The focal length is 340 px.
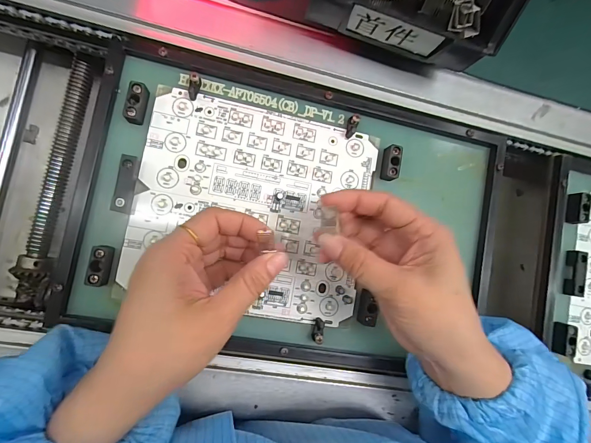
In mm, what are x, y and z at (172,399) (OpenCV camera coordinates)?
(-82, 120, 224)

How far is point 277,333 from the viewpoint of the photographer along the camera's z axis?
0.29m

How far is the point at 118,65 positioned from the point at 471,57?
0.930 feet

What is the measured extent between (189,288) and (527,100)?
365 mm

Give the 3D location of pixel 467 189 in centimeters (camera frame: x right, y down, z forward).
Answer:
(16.6, -3.1, 32.5)

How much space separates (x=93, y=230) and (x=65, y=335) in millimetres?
88

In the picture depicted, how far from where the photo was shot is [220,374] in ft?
0.87

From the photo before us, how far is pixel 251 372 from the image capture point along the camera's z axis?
0.897 ft

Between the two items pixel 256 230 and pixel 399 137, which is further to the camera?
pixel 399 137

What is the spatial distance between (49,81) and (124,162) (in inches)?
7.76

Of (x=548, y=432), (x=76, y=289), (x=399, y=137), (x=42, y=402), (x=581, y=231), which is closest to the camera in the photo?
(x=42, y=402)

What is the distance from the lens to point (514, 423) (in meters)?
0.21

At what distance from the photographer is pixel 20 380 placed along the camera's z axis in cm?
16.7

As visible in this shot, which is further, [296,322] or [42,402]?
[296,322]

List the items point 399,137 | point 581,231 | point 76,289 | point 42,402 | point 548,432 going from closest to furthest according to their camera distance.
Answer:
1. point 42,402
2. point 548,432
3. point 76,289
4. point 399,137
5. point 581,231

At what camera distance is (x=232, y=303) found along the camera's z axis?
191 mm

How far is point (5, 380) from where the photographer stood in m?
0.17

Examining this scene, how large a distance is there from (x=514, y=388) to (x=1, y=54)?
0.56m

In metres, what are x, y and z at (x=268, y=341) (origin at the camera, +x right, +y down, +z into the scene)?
(-0.023, 0.104, 0.289)

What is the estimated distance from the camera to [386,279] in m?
0.20

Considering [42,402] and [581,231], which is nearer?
[42,402]

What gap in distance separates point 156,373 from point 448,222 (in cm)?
26.7

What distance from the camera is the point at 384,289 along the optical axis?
202 millimetres
